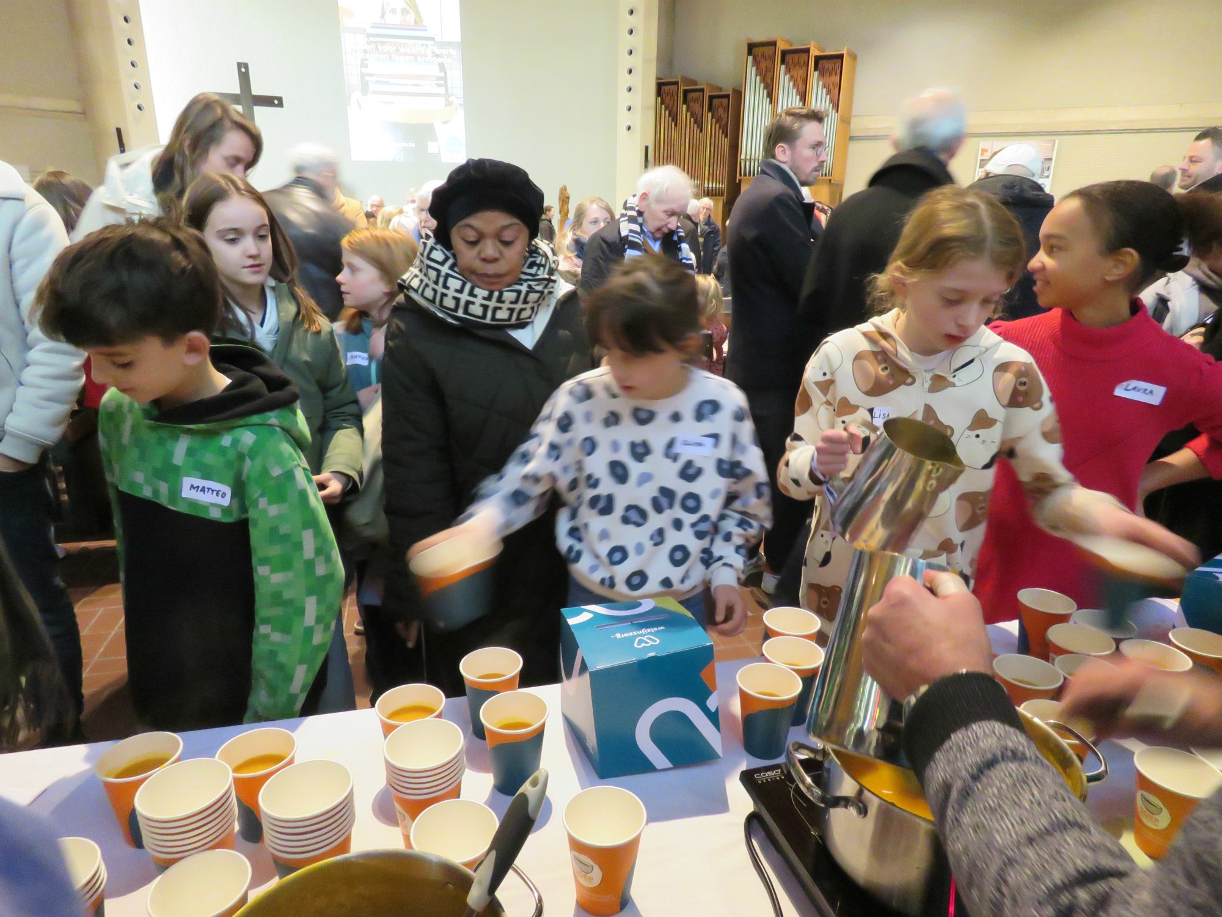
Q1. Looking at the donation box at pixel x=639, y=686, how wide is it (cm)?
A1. 21.9 centimetres.

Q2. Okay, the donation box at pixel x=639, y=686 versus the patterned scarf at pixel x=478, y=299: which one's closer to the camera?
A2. The donation box.

